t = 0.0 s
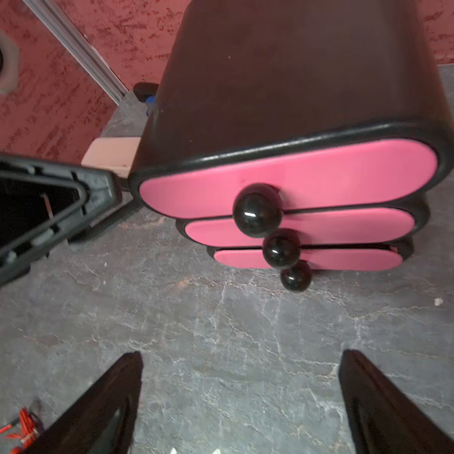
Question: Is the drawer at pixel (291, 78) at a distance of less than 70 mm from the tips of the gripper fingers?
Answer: no

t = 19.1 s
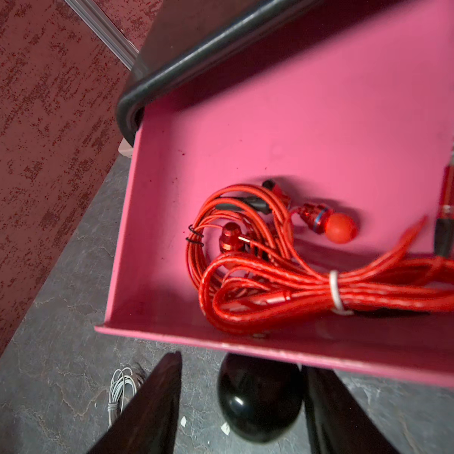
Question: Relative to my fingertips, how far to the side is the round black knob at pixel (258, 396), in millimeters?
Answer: right: 6 mm

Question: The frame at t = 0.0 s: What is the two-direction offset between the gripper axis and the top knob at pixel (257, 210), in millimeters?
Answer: right: 10 mm / up: 29 mm

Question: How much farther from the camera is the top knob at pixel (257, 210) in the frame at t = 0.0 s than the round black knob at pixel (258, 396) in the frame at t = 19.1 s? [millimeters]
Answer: 61 mm

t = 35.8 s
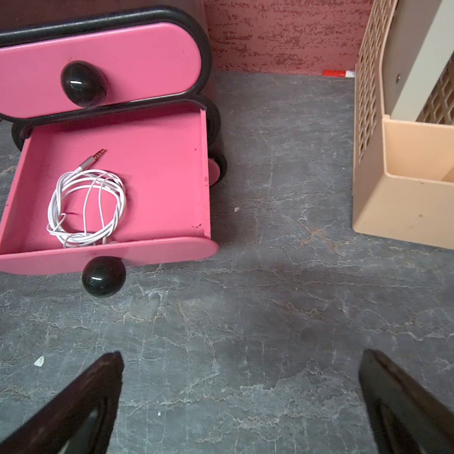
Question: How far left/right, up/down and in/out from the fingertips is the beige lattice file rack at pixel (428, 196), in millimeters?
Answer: right: 157 mm / up: 11 mm / forward: 136 mm

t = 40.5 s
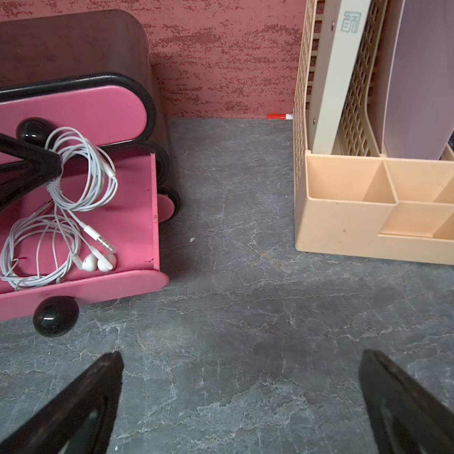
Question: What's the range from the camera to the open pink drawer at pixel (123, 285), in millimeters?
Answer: 219 mm

